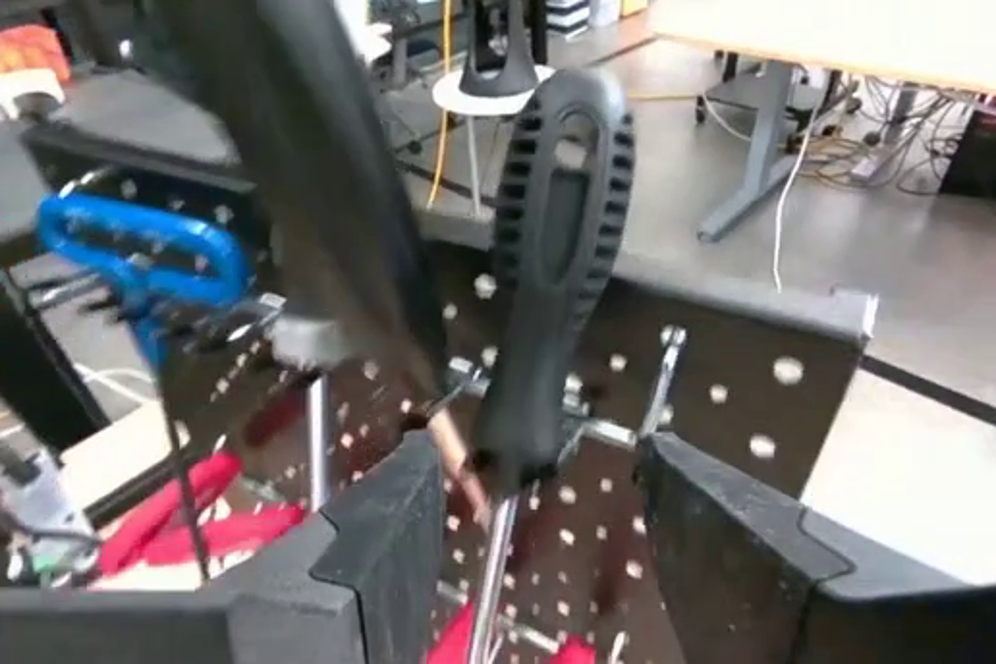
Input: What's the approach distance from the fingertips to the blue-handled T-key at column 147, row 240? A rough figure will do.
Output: Still 4in.
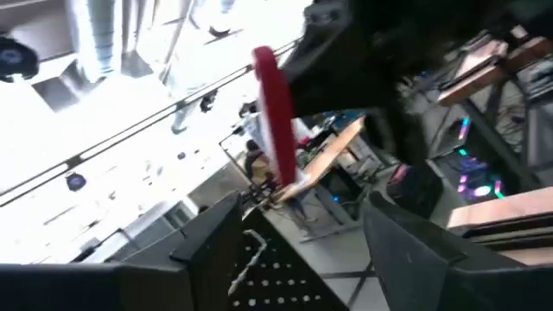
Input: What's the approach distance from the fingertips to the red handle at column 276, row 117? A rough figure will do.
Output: Still 2in.
